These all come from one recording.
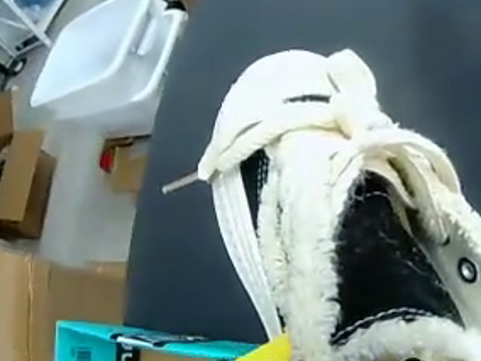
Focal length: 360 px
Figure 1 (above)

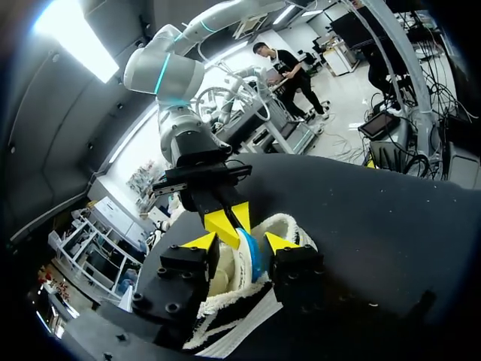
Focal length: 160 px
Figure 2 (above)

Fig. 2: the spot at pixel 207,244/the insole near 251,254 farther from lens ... insole near 251,254
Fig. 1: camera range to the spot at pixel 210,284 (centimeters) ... 43.2
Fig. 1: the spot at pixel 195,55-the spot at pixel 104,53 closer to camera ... spot at pixel 195,55
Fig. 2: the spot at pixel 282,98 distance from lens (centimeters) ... 209.3
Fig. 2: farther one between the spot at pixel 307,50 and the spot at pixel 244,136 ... spot at pixel 307,50
